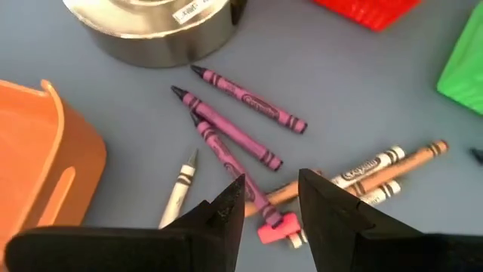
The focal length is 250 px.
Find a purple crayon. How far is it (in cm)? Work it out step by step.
Location: (257, 103)
Edge pixels: (191, 67), (305, 129)
Apparent span = √((305 − 191)² + (129 − 67)²) = 130 px
Physical span ≈ 9.1 cm
Distance = focal length × physical span ÷ apparent span = 250 × 9.1 ÷ 130 = 17.5 cm
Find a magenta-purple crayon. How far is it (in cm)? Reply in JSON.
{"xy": [272, 216], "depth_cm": 13.7}
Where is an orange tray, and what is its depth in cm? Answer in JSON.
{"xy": [53, 147], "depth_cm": 10.0}
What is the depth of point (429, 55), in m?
0.188
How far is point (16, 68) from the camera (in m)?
0.174
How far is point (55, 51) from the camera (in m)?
0.179
